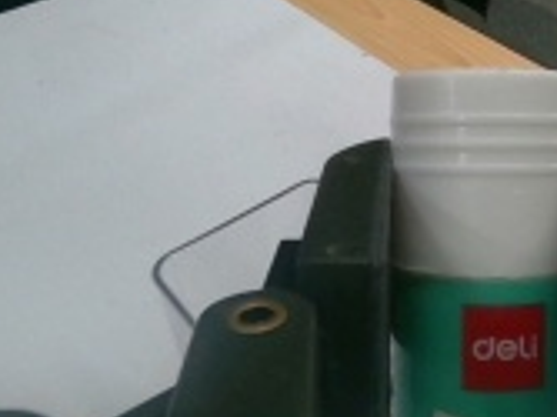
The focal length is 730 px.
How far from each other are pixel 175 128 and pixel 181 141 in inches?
0.53

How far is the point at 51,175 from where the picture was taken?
397 mm

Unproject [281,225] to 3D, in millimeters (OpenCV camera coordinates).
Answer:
(2, 5, 233)

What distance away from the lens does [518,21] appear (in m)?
1.605

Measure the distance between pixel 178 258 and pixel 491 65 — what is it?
0.328 m

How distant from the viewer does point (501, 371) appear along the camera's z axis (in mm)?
75

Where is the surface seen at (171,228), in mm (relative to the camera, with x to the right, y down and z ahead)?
(-49, 9, 363)

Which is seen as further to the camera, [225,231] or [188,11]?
[188,11]

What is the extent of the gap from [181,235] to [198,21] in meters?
0.192

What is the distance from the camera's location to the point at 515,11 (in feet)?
5.369

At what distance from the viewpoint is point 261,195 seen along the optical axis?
0.374 meters

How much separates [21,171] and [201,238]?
0.213 metres

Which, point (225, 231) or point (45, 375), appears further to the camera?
point (45, 375)

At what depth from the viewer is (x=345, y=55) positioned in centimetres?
45.6

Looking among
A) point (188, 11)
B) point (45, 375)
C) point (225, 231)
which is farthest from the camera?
point (188, 11)

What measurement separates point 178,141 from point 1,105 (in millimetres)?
109

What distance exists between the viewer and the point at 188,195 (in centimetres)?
37.9

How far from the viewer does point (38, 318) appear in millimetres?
334

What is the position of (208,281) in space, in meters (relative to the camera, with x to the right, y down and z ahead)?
(-0.020, 0.022, 0.227)

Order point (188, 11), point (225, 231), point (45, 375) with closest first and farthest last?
1. point (225, 231)
2. point (45, 375)
3. point (188, 11)

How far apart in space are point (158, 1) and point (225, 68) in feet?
0.321

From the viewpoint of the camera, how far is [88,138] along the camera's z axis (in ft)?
1.366
